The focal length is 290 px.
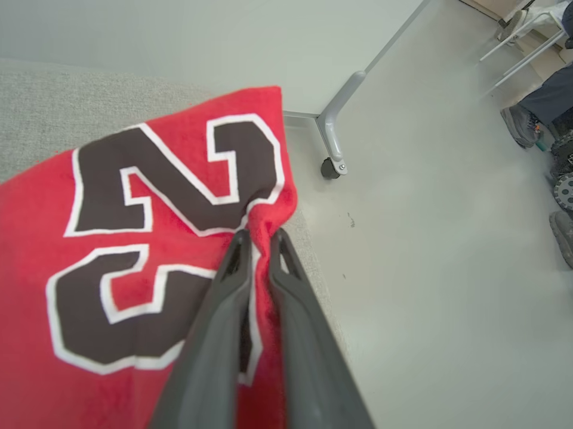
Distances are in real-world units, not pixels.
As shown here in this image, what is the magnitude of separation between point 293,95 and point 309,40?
0.157 m

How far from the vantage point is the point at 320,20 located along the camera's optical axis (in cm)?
61.0

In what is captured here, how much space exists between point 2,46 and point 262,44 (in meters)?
0.465

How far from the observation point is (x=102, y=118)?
0.765ft

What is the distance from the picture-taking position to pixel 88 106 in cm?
23.2

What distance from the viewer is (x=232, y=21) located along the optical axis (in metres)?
0.533

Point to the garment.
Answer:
(15, 255)

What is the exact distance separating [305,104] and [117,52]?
49.3cm

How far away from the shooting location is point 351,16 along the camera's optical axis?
2.059 feet

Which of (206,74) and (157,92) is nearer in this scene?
(157,92)

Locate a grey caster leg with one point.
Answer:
[335, 143]

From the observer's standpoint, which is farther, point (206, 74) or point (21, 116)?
point (206, 74)

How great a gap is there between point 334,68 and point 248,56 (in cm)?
23.8

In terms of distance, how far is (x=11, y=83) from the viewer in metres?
0.205

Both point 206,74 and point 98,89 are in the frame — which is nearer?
point 98,89

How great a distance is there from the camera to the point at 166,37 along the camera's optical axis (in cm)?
51.0

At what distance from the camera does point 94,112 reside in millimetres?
232

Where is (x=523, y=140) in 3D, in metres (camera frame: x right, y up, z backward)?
(1.220, 0.384, -1.636)

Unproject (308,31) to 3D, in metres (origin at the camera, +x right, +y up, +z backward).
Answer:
(0.047, 0.386, -0.622)
